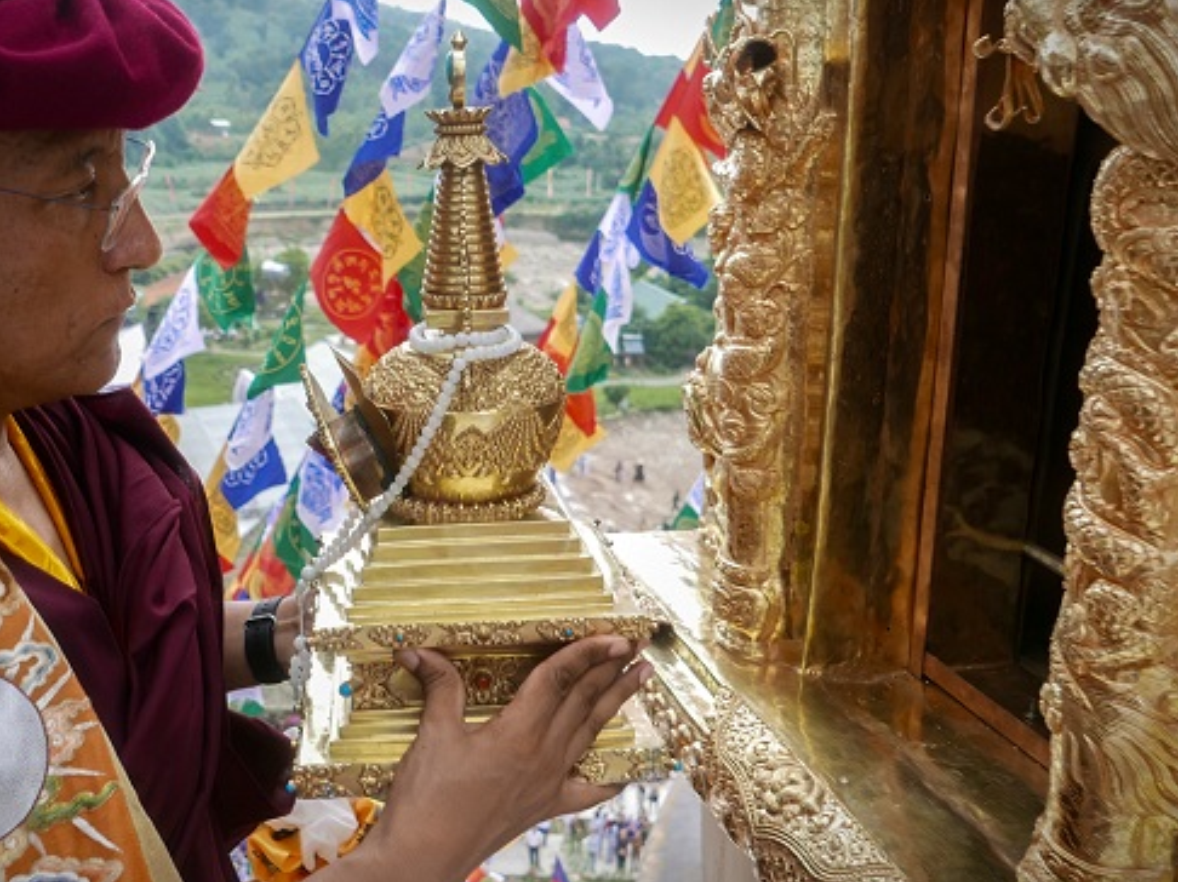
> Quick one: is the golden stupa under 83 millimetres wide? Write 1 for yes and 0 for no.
0
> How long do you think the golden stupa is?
approx. 521 millimetres
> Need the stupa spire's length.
approx. 212 millimetres
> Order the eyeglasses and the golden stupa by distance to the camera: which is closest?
the eyeglasses
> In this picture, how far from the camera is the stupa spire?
approx. 887 millimetres
